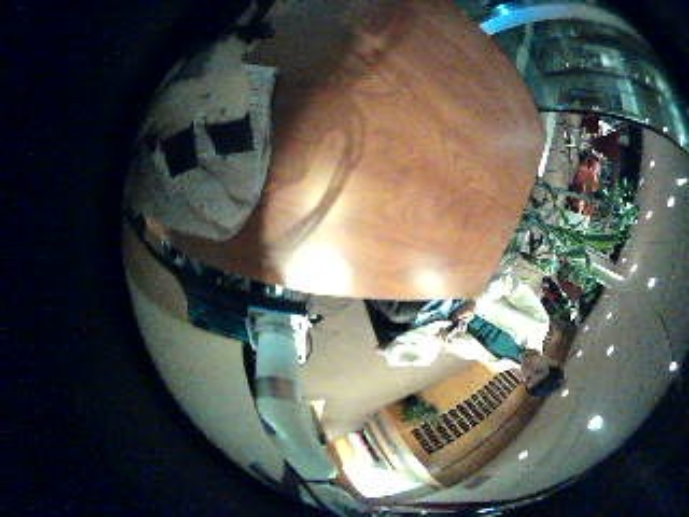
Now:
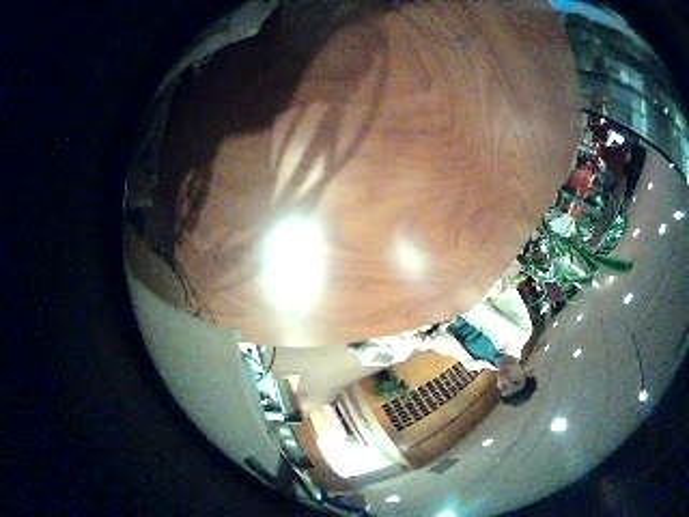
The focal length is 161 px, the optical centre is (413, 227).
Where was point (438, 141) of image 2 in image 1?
[419, 170]
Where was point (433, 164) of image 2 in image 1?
[419, 180]
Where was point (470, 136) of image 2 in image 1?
[434, 165]
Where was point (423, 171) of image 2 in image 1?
[415, 183]
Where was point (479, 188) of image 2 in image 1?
[447, 189]
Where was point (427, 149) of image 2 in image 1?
[415, 174]
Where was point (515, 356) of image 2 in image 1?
[537, 349]
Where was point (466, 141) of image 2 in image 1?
[433, 167]
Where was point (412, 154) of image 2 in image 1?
[409, 177]
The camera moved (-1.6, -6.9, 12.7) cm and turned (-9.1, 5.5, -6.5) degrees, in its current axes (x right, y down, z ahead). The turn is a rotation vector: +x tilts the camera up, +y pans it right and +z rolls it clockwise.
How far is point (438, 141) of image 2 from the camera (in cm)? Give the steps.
Match in image 1: (419, 170)
Lens distortion: too large to triangulate
Estimated depth ~ 9.2 cm
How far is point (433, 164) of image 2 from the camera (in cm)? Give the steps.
Match in image 1: (419, 180)
Lens distortion: small
Without the rotation = (419, 180) rotated by (9.1, -5.5, 6.5) degrees = (411, 151)
Disparity in x = 411 - 433 = -22 px
Pixels from centre = 411 - 413 = -2 px
Depth = (focal length * move right - pixels from centre * move ahead) / disparity = (161 * (-1.6) - (-2) * 12.7) / (-22) = (-257.6 - (-25.4)) / (-22) = -232.2 / (-22) = 10.6 cm
